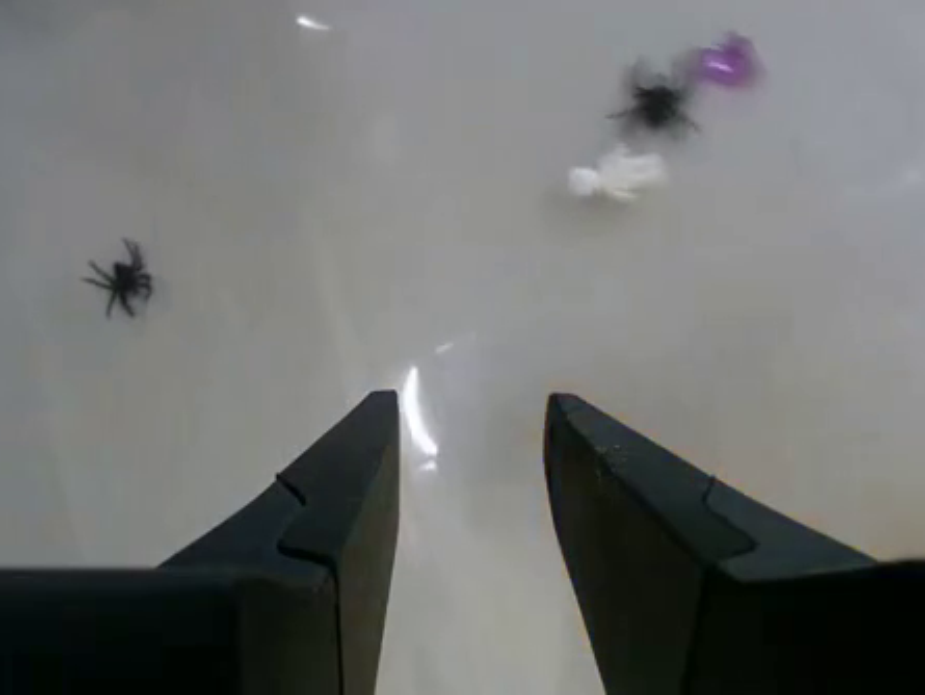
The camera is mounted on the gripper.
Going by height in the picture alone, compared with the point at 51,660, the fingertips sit higher.
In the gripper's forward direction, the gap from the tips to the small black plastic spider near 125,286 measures 18.1 cm.
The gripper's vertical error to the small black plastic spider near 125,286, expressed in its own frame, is 3.3 cm down.
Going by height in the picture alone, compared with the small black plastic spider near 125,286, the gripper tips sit lower.
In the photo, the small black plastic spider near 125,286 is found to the left of the gripper.
